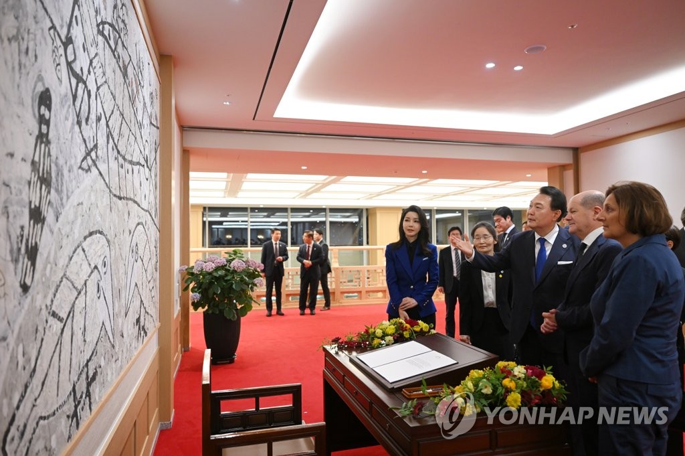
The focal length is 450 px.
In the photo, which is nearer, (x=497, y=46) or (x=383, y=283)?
(x=497, y=46)

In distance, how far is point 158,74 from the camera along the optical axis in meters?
3.46

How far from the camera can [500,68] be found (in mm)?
4602

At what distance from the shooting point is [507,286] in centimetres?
332

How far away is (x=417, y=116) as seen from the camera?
6.27 m

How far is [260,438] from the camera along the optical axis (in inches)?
72.5

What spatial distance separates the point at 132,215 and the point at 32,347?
1383mm

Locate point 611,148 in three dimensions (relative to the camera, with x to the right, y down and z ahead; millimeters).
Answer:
(4064, -1191, 6824)

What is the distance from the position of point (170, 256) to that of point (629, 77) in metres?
5.11

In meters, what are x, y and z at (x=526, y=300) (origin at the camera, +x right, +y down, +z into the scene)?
(1.11, 0.44, 2.73)

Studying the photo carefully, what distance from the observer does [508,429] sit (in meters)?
1.58

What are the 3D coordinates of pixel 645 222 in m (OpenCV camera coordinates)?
(1.22, -0.02, 1.82)

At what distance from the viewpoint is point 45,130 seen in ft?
3.90

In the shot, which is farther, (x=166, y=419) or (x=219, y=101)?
(x=219, y=101)

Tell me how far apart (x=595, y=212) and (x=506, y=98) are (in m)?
3.69

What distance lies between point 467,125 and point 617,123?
6.22ft

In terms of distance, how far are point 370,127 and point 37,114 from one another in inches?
206

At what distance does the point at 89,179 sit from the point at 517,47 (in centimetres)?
378

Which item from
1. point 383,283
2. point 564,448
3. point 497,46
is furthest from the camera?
point 383,283

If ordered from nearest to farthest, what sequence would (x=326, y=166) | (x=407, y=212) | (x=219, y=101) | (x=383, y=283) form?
1. (x=407, y=212)
2. (x=219, y=101)
3. (x=326, y=166)
4. (x=383, y=283)

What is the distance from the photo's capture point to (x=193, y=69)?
157 inches

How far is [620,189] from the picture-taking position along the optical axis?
75.6 inches

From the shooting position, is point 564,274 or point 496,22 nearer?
point 564,274
